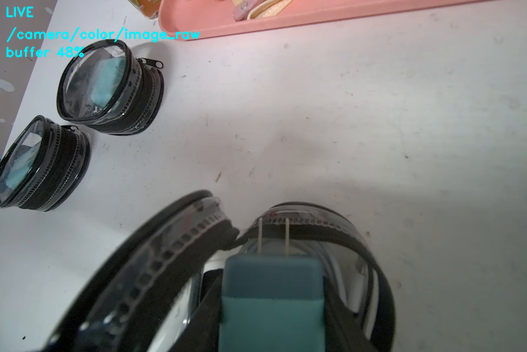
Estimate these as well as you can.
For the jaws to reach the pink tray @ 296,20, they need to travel 1.7 cm to the right, 11.7 cm up and 11.4 cm forward.
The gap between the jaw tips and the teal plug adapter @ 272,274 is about 2.3 cm.
